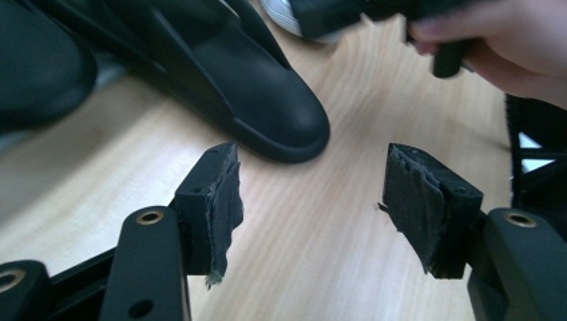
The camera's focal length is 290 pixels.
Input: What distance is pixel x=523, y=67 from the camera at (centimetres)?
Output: Depth: 19.8 cm.
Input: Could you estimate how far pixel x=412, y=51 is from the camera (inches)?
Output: Close to 15.7 in.
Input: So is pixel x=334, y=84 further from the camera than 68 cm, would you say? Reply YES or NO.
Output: NO
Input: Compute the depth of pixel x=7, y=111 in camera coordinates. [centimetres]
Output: About 15.7 cm from the camera.
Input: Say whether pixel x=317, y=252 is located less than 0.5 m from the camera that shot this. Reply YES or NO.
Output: YES
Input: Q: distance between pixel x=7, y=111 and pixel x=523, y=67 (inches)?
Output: They're about 12.6 in apart.
